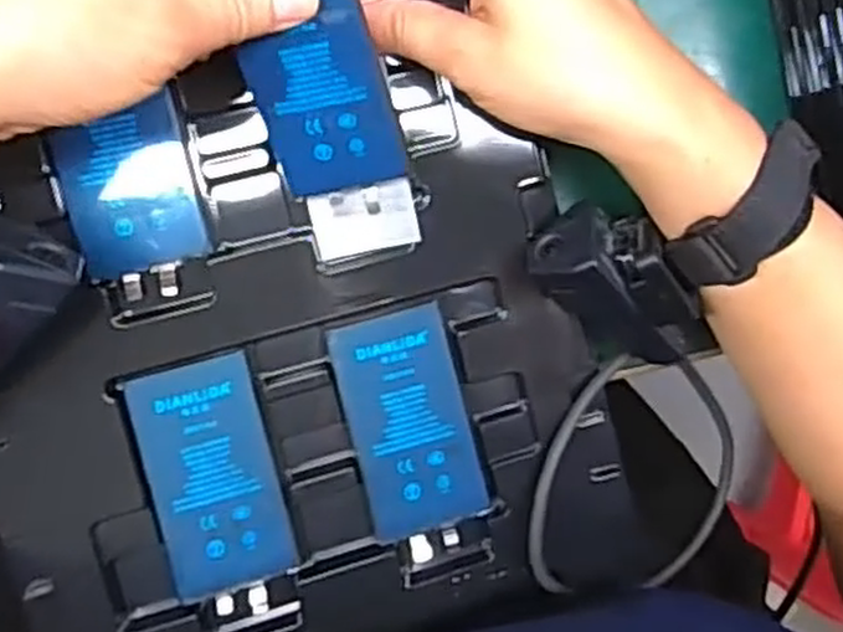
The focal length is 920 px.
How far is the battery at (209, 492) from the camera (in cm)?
33.7
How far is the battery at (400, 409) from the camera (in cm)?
34.8
